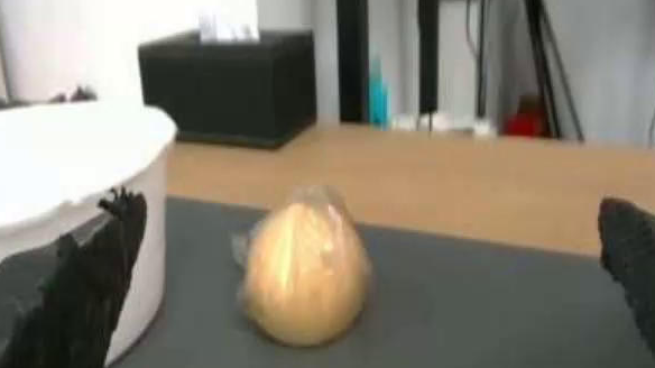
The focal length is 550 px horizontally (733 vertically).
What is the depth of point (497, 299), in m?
0.367
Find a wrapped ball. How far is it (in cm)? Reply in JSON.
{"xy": [307, 279], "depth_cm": 32.1}
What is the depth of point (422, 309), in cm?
36.3
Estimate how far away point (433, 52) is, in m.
1.376
